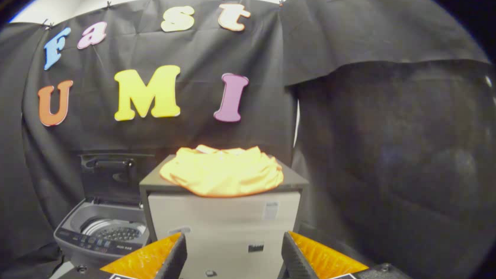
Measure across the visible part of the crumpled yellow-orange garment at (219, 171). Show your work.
True size ≈ 29.9 cm
Edge pixels: (157, 169), (282, 173)
Size in the image = sqrt((282 - 157)^2 + (173 - 169)^2) = 125 px
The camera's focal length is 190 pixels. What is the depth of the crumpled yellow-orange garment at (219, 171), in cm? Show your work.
Depth = focal length * true size / size in the image = 190 * 29.9 / 125 = 45.4 cm
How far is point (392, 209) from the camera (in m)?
0.437
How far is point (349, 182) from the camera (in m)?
0.635
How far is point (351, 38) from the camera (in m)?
0.402
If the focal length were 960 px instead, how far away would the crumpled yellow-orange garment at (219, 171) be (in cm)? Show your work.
Depth = focal length * true size / size in the image = 960 * 29.9 / 125 = 229.6 cm
